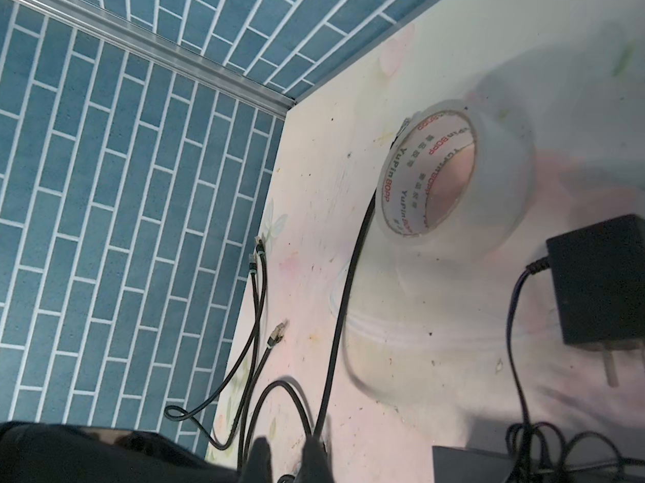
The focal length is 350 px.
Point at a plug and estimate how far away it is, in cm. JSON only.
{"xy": [618, 301], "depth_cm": 14.2}
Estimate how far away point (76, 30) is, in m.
0.571
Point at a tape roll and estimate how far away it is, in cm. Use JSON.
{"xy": [467, 200], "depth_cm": 19.7}
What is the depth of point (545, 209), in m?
0.200
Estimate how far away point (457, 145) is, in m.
0.259
